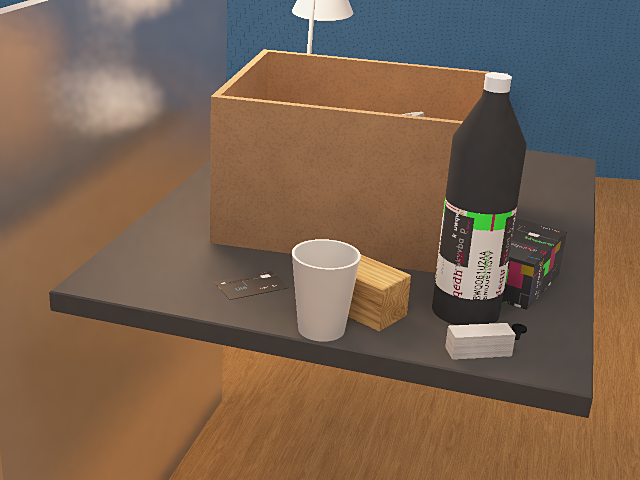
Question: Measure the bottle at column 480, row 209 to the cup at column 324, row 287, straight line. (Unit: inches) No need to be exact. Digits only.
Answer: 8

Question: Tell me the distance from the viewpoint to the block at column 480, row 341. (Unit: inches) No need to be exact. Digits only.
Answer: 42

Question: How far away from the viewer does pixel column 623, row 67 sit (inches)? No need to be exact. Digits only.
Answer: 147

